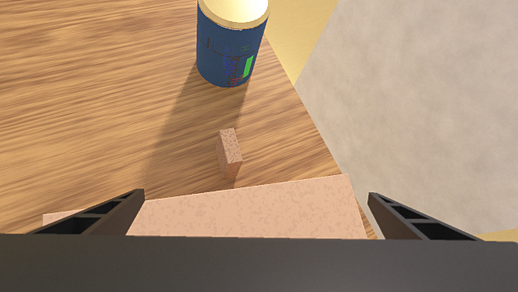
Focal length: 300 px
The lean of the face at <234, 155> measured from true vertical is 90 deg.
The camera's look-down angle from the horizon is 64 deg.
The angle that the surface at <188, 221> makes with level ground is 0 deg.
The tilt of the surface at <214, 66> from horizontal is 90 deg.
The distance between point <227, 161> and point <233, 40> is 12.2 cm.
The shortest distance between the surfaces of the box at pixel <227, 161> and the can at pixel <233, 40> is 7.8 cm.
